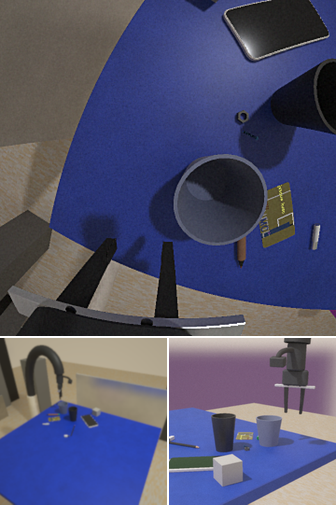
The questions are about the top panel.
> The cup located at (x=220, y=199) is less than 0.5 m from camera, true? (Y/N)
Y
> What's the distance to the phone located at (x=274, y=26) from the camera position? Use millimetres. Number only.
190
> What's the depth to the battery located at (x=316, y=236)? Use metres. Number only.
0.24
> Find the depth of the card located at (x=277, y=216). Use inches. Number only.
10
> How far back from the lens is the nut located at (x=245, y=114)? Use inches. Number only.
8
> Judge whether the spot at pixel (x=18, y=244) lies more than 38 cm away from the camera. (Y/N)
Y
